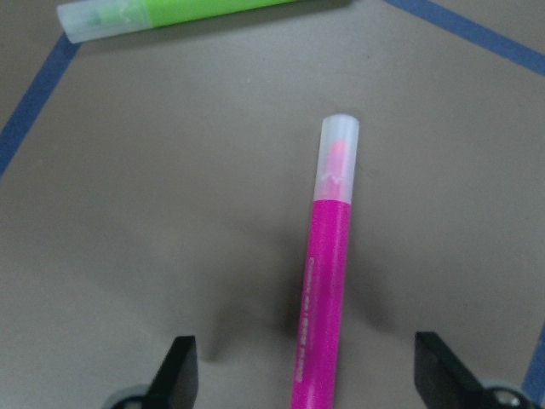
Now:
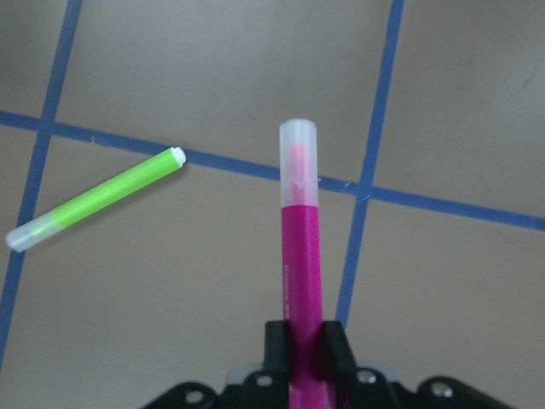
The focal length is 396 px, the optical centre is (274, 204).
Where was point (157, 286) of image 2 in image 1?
[264, 158]
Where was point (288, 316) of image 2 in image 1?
moved
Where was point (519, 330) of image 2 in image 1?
out of view
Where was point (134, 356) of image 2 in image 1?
[197, 259]
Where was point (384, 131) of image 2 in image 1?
out of view
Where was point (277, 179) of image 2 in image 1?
[489, 50]
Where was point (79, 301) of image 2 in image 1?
[136, 145]
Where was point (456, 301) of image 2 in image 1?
out of view
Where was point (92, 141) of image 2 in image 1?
out of view
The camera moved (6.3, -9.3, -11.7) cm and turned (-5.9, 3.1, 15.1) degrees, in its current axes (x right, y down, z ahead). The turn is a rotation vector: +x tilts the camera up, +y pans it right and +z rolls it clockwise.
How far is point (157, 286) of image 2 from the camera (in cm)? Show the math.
Match in image 1: (264, 158)
Lens distortion: small
Corrected for the turn = (264, 158) rotated by (5.9, -3.1, -15.1) degrees = (225, 123)
Disparity in y = 123 − 286 = -163 px
Pixels from centre = 123 − 204 = -81 px
Depth = (focal length × move down − pixels from centre × move ahead) ÷ disparity = (396 × (-9.3) − (-81) × (-11.7)) ÷ (-163) = (-3682.8 − 947.7) ÷ (-163) = -4630.5 ÷ (-163) = 28.4 cm
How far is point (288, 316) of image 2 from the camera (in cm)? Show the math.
Match in image 1: it moved, so can't triangulate
Estimated depth ≈ 14.9 cm
